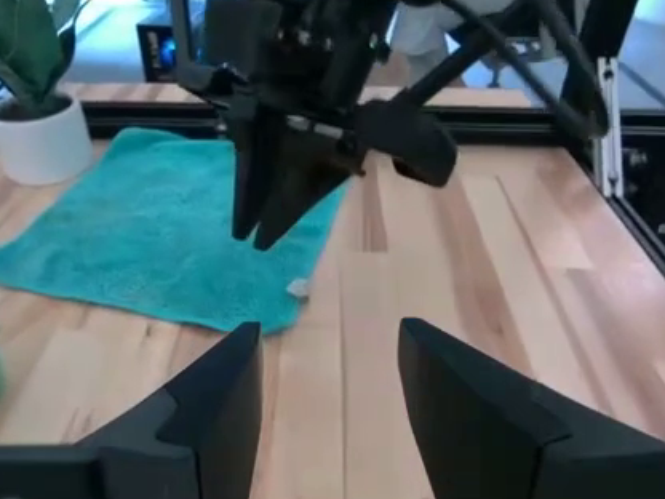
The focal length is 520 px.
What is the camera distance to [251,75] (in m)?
0.267

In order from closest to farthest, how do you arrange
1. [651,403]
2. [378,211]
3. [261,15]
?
[261,15] < [651,403] < [378,211]

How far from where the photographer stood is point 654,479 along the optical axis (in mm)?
44

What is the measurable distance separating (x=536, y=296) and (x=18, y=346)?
1.336 feet

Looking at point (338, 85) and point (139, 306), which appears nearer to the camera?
point (338, 85)

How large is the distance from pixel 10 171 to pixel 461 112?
54.3 centimetres

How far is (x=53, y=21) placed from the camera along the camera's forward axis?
46.6 centimetres

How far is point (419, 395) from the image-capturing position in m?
0.094

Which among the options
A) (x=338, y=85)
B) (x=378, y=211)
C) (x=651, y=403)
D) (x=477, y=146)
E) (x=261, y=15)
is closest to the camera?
(x=261, y=15)

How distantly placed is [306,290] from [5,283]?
0.837 ft

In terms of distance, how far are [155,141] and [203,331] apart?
315 millimetres

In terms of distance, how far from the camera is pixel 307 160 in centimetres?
30.5

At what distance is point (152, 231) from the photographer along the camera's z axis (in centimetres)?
48.1

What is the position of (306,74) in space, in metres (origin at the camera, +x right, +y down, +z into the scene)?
(-0.015, -0.098, 0.290)

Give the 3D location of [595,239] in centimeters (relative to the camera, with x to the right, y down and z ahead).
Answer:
(24.3, -1.0, 50.7)

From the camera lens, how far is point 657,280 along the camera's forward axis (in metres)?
0.463

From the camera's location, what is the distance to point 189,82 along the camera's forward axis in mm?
341

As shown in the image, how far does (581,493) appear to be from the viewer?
0.174 feet

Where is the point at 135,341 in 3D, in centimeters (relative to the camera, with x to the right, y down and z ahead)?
(-14.8, 6.9, 37.5)

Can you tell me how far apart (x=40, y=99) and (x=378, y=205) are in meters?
0.373

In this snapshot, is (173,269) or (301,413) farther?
(173,269)

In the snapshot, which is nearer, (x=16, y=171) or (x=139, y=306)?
(x=139, y=306)
